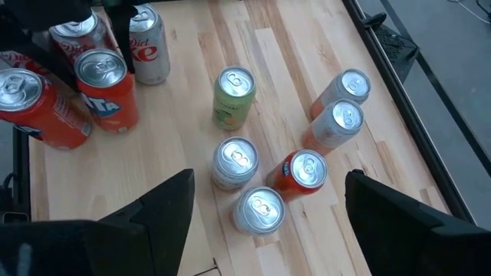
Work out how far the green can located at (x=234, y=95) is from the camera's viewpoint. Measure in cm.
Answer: approximately 37.0cm
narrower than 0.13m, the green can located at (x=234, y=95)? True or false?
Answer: true
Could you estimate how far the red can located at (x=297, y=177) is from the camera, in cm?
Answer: approximately 34.0cm
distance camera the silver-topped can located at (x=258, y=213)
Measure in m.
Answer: approximately 0.315m
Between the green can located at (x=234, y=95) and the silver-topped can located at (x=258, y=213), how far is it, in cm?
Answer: approximately 17.3cm
